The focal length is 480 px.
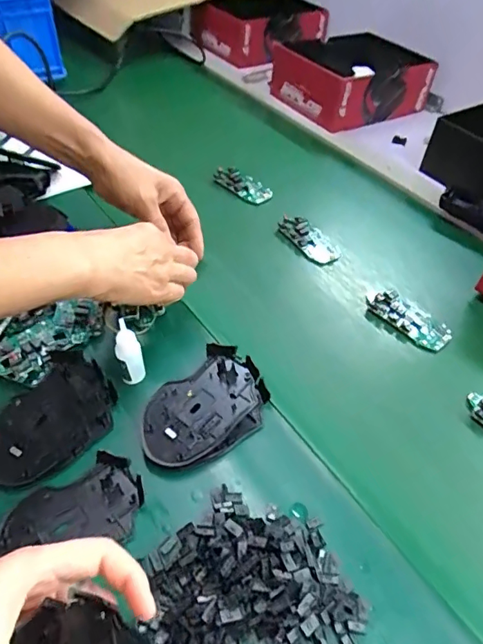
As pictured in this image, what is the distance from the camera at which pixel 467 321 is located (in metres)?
0.542

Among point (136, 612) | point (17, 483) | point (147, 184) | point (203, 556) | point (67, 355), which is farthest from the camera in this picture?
point (147, 184)

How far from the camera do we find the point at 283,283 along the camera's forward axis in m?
0.580

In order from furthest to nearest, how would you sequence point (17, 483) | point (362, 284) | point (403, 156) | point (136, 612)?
point (403, 156), point (362, 284), point (17, 483), point (136, 612)

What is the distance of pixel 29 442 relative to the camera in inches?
15.39

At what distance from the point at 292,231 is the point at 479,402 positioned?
0.300 meters

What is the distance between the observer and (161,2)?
3.056 ft

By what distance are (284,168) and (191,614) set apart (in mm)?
732

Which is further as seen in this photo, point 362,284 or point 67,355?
point 362,284

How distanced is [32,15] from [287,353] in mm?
743

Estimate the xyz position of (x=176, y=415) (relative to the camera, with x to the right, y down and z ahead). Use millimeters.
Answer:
(-56, 80, 409)

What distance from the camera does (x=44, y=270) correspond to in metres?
0.342

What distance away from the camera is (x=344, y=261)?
1.946 ft

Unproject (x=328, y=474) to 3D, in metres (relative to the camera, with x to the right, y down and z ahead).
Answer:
(0.074, 0.131, 0.406)

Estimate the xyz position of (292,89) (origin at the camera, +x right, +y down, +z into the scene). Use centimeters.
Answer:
(9.5, -43.0, 87.9)

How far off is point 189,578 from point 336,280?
366mm

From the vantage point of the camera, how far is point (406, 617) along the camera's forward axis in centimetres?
33.2

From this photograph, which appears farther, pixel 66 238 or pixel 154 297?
pixel 154 297

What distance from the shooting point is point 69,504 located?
374mm

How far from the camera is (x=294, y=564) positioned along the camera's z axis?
0.336 metres

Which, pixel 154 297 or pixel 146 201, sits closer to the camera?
pixel 154 297

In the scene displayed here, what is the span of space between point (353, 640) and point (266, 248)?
425mm

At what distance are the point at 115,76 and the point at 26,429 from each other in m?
0.755
